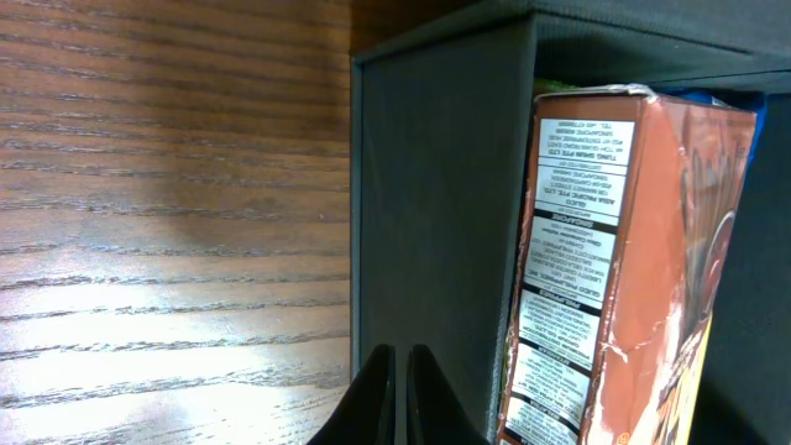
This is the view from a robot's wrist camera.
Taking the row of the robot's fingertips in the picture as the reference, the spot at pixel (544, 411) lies below it.
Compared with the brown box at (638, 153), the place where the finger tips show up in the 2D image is lower.
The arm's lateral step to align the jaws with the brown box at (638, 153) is 1.7 in to the right.
